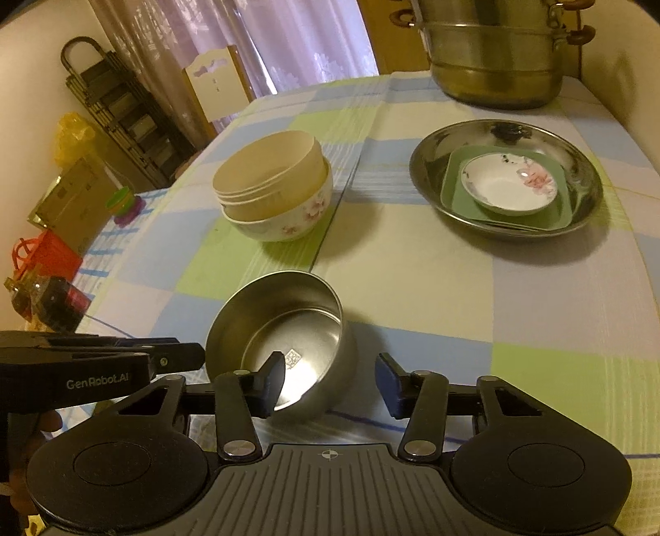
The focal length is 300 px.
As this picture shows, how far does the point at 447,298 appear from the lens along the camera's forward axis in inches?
9.42

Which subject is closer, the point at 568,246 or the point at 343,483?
the point at 343,483

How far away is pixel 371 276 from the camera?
0.910 feet

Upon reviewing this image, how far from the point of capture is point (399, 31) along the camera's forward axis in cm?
50.6

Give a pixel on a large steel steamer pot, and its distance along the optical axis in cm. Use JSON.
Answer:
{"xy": [495, 54], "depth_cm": 30.7}

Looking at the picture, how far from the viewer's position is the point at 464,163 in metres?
0.325

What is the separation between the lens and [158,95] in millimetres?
1739

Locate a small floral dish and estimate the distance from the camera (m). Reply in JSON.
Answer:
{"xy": [507, 186], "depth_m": 0.281}

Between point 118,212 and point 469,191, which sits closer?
point 469,191

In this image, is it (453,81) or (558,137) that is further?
(453,81)

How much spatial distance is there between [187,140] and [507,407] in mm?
2630

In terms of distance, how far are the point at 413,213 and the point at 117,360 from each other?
289mm

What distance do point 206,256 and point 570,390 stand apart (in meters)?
0.408

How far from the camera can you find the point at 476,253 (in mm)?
254

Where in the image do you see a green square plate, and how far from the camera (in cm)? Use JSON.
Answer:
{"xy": [458, 202], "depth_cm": 29.2}

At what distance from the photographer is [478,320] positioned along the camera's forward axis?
0.716ft

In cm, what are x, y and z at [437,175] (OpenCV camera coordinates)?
(12.1, -12.1, 30.7)

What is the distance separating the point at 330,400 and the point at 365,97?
1.901 ft

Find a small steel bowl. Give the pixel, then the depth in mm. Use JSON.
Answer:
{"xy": [285, 338], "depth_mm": 263}

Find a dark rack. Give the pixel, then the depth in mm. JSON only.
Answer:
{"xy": [120, 111], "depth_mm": 1603}

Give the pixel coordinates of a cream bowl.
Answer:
[268, 169]

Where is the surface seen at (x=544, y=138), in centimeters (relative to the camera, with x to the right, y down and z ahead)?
(26.2, -17.8, 27.2)

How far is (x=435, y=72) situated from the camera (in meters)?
0.425
